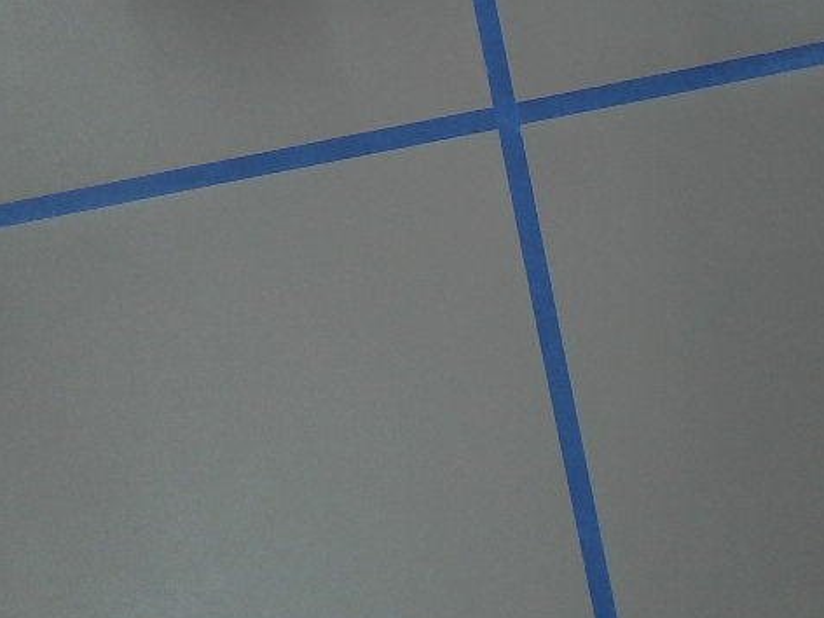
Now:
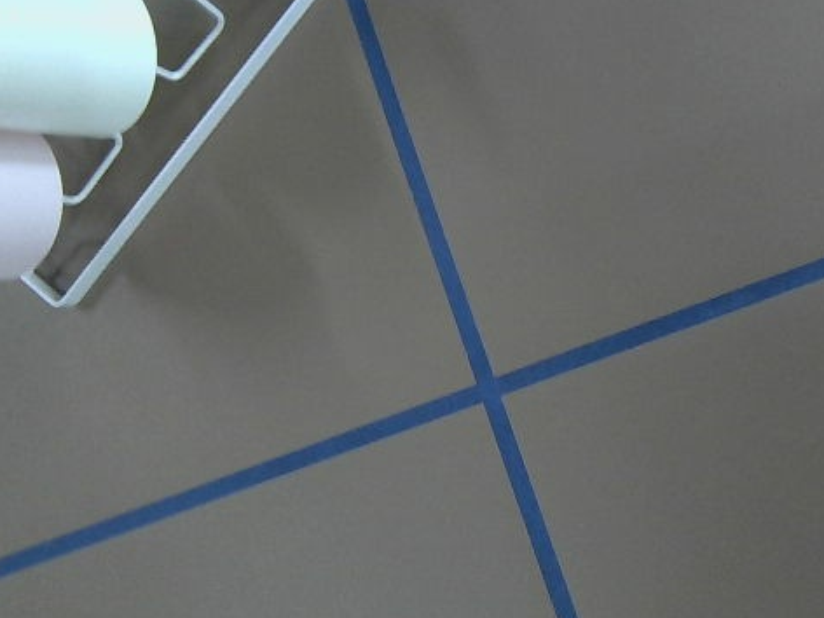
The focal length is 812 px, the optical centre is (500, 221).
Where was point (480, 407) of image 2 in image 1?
[494, 134]
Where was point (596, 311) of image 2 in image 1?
[646, 44]
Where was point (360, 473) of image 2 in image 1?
[340, 192]
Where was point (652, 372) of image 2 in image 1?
[698, 124]
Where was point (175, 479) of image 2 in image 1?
[110, 168]
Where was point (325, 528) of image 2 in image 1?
[290, 249]
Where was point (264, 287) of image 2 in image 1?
out of view
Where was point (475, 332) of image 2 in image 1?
[501, 47]
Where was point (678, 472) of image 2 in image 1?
[708, 239]
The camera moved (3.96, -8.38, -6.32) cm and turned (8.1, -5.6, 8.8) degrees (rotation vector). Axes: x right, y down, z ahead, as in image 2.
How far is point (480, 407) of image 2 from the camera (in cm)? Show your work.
In image 1: (494, 134)
Lens distortion: small
Without the rotation = (494, 134) rotated by (-8.1, 5.6, -8.8) degrees = (569, 245)
Parallax in y = 245 - 407 = -162 px
Pixels from centre = 245 - 221 = 24 px
Depth = (focal length · move down - pixels from centre · move ahead) / parallax = (812 · (-8.38) - 24 · (-6.32)) / (-162) = (-6804.56 - (-151.68)) / (-162) = -6652.88 / (-162) = 41.1 cm
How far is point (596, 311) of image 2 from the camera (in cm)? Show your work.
In image 1: (646, 44)
Lens distortion: small
Without the rotation = (646, 44) rotated by (-8.1, 5.6, -8.8) degrees = (705, 132)
Parallax in y = 132 - 311 = -179 px
Pixels from centre = 132 - 221 = -89 px
Depth = (focal length · move down - pixels from centre · move ahead) / parallax = (812 · (-8.38) - (-89) · (-6.32)) / (-179) = (-6804.56 - 562.48) / (-179) = -7367.04 / (-179) = 41.2 cm
